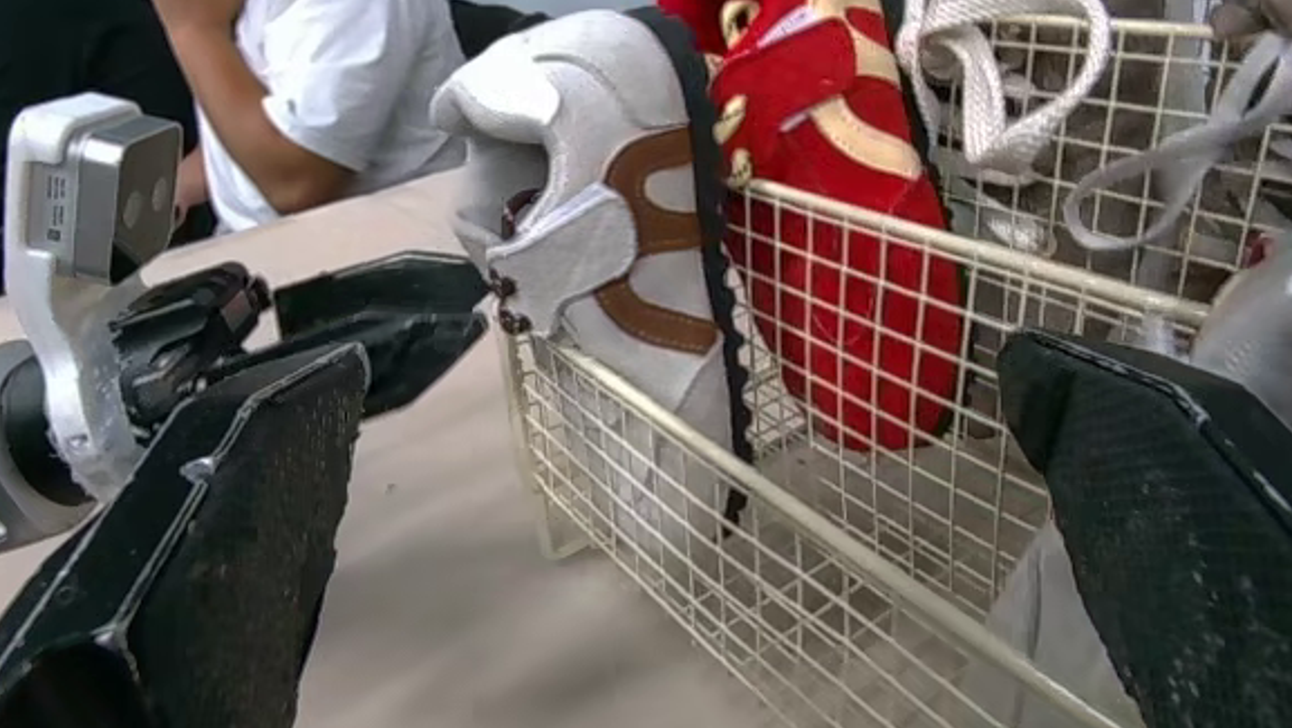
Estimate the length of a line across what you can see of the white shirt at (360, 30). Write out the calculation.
Physical size ~ 21.0 cm
Opposite edges: (249, 66), (445, 3)
Size in the image = sqrt((445 - 249)**2 + (66 - 3)**2) = 206 px
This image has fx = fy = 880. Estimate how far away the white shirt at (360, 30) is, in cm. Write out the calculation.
Depth = focal length * physical size / size in the image = 880 * 21.0 / 206 = 89.7 cm
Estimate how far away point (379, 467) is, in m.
0.37
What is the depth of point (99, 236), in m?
0.22
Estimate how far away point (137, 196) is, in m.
0.23
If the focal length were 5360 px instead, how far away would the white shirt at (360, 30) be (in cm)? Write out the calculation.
Depth = focal length * physical size / size in the image = 5360 * 21.0 / 206 = 546.4 cm
